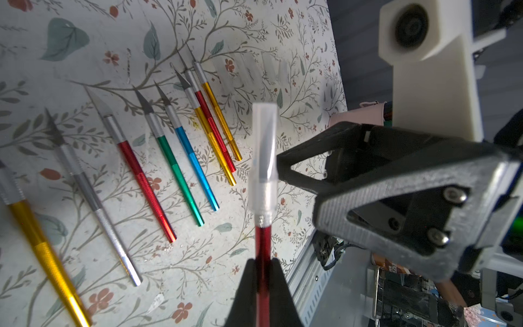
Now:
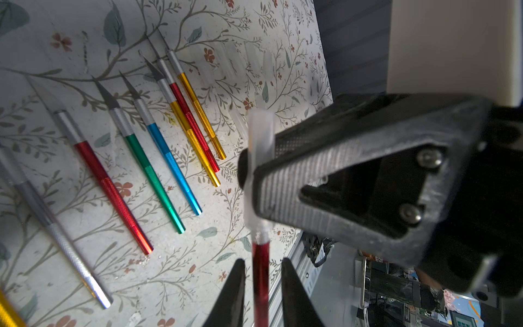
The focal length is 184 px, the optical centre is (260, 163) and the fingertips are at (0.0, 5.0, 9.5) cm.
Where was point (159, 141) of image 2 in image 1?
[185, 143]
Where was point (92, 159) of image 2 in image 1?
[131, 156]
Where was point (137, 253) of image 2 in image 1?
[163, 240]
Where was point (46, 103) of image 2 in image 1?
[99, 109]
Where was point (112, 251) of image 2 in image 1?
[143, 237]
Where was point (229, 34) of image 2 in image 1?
[247, 45]
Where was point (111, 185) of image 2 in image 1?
[144, 179]
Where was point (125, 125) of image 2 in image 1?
[158, 128]
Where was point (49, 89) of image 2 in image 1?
[101, 97]
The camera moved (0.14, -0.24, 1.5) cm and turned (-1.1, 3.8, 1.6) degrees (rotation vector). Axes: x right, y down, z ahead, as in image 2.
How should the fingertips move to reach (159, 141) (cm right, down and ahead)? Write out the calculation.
Same point in image 1: (185, 143)
Lens distortion: small, but non-square pixels can throw off triangulation
Estimated depth ≈ 16.3 cm
Right of the camera ≈ -9.0 cm
Down from the camera ≈ -1.8 cm
From the fingertips = (right, down, depth) - fingertips = (-9.0, -1.8, 16.3) - (0.0, 5.0, 9.5) = (-9.0, -6.8, 6.8) cm
If I closed now, would that point be between the fingertips? no
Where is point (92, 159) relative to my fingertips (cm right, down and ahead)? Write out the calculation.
Same point in image 1: (131, 156)
Lens distortion: small
Corrected for the turn = (131, 156) rotated by (1.1, -3.8, -1.6) degrees = (112, 156)
Disparity in x = 112 - 92 = 20 px
Pixels from centre = 112 - 260 = -148 px
Depth = (focal length · move right - pixels from centre · move ahead) / disparity = (184 · 0.14 - (-148) · 1.5) / 20 = (25.76 - (-222)) / 20 = 247.76 / 20 = 12.4 cm
Right of the camera = (x - centre x) · depth / focal length = (92 - 260) · 12.4 / 184 = -11.3 cm
Down from the camera = (y - centre y) · depth / focal length = (159 - 163) · 12.4 / 184 = -0.3 cm
From the fingertips = (right, down, depth) - fingertips = (-11.3, -0.3, 12.4) - (0.0, 5.0, 9.5) = (-11.3, -5.3, 2.9) cm
If I closed now, would that point be between the fingertips? no
